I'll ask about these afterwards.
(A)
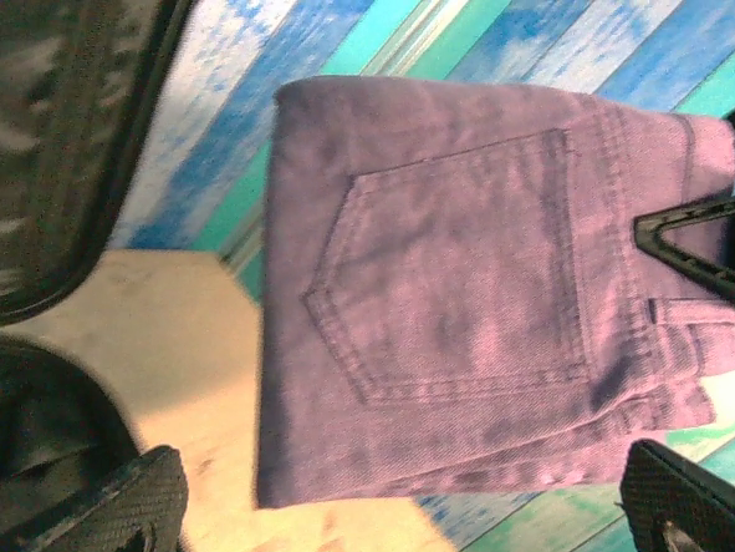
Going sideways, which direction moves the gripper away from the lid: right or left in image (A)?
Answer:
Right.
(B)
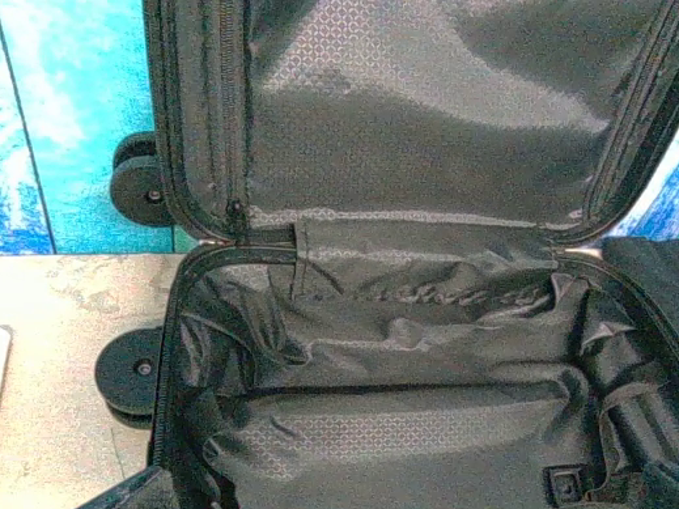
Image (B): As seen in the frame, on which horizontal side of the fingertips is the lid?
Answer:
Right.
